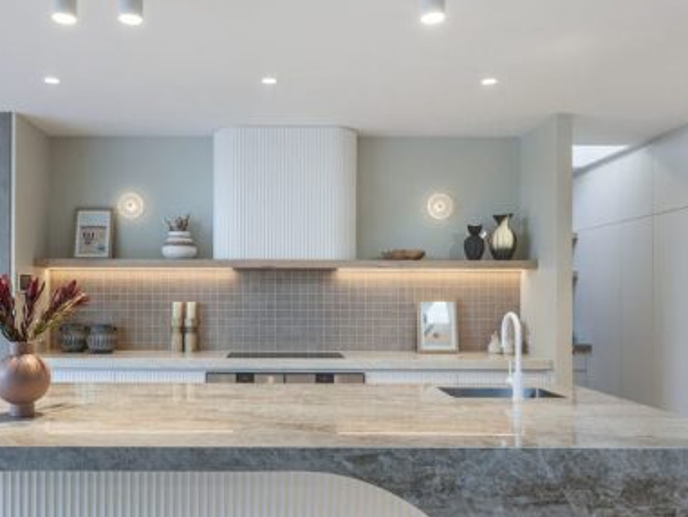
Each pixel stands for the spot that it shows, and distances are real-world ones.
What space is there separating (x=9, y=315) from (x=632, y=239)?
487 cm

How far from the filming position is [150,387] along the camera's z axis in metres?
2.68

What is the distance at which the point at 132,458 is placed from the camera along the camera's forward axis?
1602 millimetres

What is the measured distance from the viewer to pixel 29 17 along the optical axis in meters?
2.84

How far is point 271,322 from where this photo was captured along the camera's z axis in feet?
15.9

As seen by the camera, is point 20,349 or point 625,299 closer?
point 20,349

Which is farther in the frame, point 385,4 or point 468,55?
point 468,55

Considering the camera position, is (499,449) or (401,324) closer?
(499,449)

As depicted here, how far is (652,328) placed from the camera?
17.2ft

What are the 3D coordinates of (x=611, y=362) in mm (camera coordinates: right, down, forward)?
(2142, 857, 5772)

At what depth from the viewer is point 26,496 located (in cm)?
207

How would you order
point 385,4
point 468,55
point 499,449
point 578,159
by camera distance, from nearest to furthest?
point 499,449
point 385,4
point 468,55
point 578,159

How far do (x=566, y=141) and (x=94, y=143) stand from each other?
10.5 ft

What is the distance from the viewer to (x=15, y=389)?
1939mm

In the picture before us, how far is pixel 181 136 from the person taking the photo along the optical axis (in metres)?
4.90

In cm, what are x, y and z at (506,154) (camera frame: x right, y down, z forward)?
(115, -73, 514)

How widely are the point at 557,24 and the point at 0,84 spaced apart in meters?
2.86

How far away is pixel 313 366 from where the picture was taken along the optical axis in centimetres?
426

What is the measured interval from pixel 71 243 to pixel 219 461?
3593 millimetres

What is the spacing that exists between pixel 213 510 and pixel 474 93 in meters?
2.83

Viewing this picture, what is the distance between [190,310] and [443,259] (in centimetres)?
184

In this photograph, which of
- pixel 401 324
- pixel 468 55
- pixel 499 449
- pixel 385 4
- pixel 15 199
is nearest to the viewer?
pixel 499 449

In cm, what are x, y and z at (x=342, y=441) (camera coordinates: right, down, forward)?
(-1, 47, 173)
